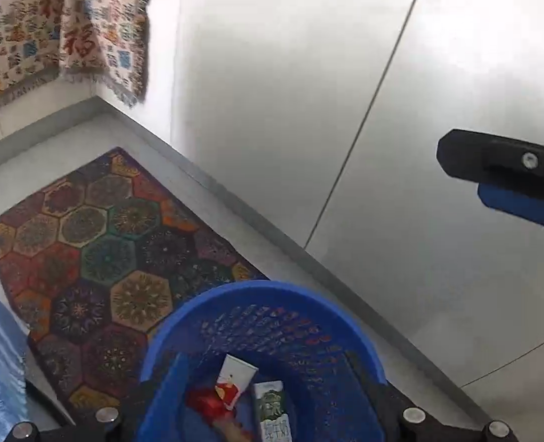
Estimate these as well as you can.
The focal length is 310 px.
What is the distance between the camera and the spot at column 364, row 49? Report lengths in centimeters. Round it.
33 cm.
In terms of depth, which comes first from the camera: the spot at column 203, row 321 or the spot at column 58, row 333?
The spot at column 203, row 321.
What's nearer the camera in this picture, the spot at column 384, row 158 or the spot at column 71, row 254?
The spot at column 384, row 158.
